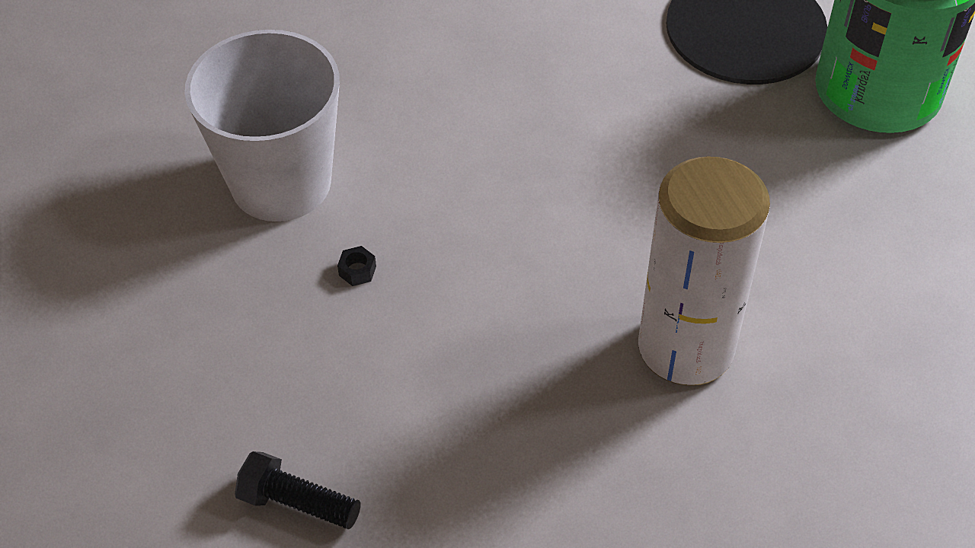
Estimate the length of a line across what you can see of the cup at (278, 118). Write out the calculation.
Physical size ≈ 10.8 cm
Endpoints: (237, 35), (320, 202)
Size in the image = √((320 − 237)² + (202 − 35)²) = 186 px
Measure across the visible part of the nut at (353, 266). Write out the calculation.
Physical size ≈ 2.1 cm
Endpoints: (338, 270), (374, 261)
Size in the image = √((374 − 338)² + (270 − 261)²) = 37 px
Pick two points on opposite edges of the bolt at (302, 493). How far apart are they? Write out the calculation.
Physical size ≈ 6.4 cm
Endpoints: (239, 472), (359, 512)
Size in the image = √((359 − 239)² + (512 − 472)²) = 126 px
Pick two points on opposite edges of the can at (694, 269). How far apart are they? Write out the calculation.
Physical size ≈ 5.1 cm
Endpoints: (649, 259), (751, 282)
Size in the image = √((751 − 649)² + (282 − 259)²) = 105 px
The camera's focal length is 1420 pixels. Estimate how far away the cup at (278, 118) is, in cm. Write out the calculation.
Distance from the camera = focal length × physical size ÷ size in the image = 1420 × 10.8 ÷ 186 = 82.5 cm
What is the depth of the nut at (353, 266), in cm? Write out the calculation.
Distance from the camera = focal length × physical size ÷ size in the image = 1420 × 2.1 ÷ 37 = 80.6 cm
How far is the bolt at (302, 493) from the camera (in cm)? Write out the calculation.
Distance from the camera = focal length × physical size ÷ size in the image = 1420 × 6.4 ÷ 126 = 72.1 cm
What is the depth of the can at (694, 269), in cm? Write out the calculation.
Distance from the camera = focal length × physical size ÷ size in the image = 1420 × 5.1 ÷ 105 = 69.0 cm
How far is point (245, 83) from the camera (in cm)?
83.5
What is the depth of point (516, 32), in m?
0.94
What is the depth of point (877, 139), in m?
0.88
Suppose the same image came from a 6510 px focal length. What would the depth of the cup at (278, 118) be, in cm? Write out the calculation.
Distance from the camera = focal length × physical size ÷ size in the image = 6510 × 10.8 ÷ 186 = 378.0 cm
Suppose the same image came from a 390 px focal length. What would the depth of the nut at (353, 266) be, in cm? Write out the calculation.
Distance from the camera = focal length × physical size ÷ size in the image = 390 × 2.1 ÷ 37 = 22.1 cm
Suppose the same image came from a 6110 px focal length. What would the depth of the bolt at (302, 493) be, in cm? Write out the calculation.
Distance from the camera = focal length × physical size ÷ size in the image = 6110 × 6.4 ÷ 126 = 310.3 cm
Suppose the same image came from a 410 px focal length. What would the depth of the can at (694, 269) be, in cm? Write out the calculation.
Distance from the camera = focal length × physical size ÷ size in the image = 410 × 5.1 ÷ 105 = 19.9 cm
